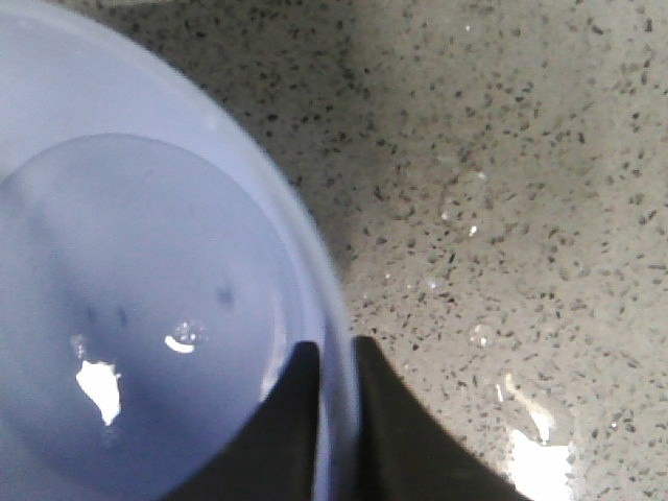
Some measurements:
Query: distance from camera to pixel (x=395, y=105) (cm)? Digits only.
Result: 15.0
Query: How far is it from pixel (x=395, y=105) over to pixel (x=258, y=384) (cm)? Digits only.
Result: 9.0
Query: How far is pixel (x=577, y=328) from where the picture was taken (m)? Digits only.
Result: 0.150
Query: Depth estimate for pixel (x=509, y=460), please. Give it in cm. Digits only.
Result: 15.7
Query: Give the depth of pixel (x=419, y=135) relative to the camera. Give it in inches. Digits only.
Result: 5.9
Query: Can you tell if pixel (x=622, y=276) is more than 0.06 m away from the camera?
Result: yep
